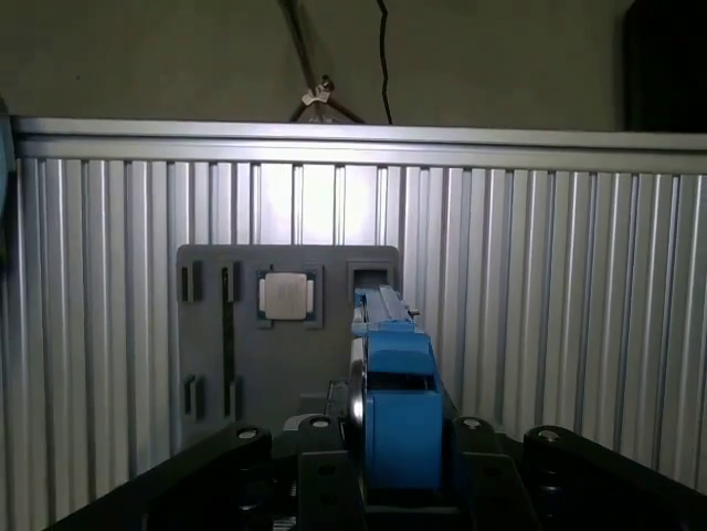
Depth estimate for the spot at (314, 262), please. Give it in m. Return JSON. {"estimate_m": 0.402}
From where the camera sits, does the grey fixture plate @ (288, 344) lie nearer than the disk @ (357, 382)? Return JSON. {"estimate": false}
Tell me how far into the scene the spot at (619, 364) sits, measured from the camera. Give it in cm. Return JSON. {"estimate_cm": 42.5}
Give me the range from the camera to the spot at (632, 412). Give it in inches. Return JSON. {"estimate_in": 16.7}
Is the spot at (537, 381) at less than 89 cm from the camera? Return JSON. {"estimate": true}
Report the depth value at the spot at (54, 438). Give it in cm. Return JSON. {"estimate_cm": 42.2}
